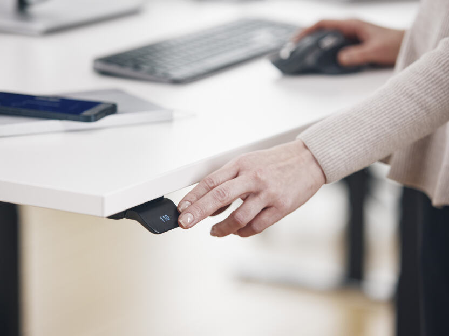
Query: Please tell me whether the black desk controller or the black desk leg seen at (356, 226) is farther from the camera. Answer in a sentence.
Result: It's the black desk leg.
